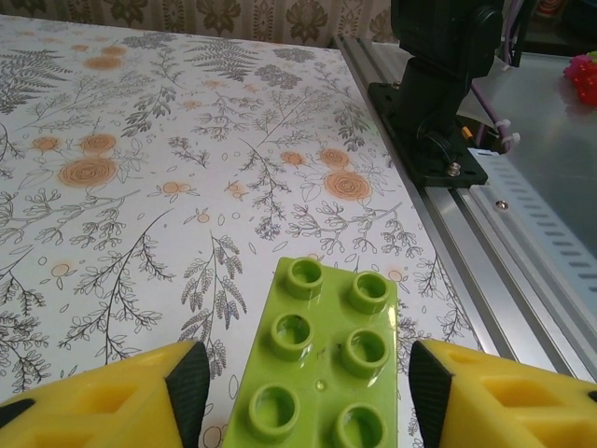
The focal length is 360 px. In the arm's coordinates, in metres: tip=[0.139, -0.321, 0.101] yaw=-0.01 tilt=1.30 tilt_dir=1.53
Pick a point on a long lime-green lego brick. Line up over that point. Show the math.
Long lime-green lego brick: at (326, 327)
Spot straight below the gripper: (308, 357)
Error right in the picture ~ 0.003 m
Error up in the picture ~ -0.001 m
Picture right, in the arm's axes = (cos(yaw), sin(yaw)) = (cos(-0.01), sin(-0.01)) = (1.000, -0.010)
Picture up, in the arm's axes = (-sin(yaw), cos(yaw)) = (0.010, 1.000)
Move = error right * picture right + error up * picture up = 0.003 * (1.000, -0.010) + (-0.001) * (0.010, 1.000) = (0.003, -0.001) m
Target = tip + move = (0.139, -0.321) + (0.003, -0.001) = (0.142, -0.322) m
Length of the move = sqrt(0.003**2 + (-0.001)**2) = 0.003 m
Lined up before moving (within 0.02 m)? 0.003 < 0.02, so yes
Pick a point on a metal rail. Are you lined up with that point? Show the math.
Metal rail: at (522, 243)
Spot straight below the gripper: (308, 357)
Error right in the picture ~ 0.178 m
Error up in the picture ~ 0.150 m
Picture right, in the arm's axes = (cos(yaw), sin(yaw)) = (cos(-0.01), sin(-0.01)) = (1.000, -0.010)
Picture up, in the arm's axes = (-sin(yaw), cos(yaw)) = (0.010, 1.000)
Move = error right * picture right + error up * picture up = 0.178 * (1.000, -0.010) + 0.150 * (0.010, 1.000) = (0.179, 0.148) m
Target = tip + move = (0.139, -0.321) + (0.179, 0.148) = (0.318, -0.173) m
Length of the move = sqrt(0.179**2 + 0.148**2) = 0.232 m
Lined up (within 0.02 m)? 0.232 >= 0.02, so no
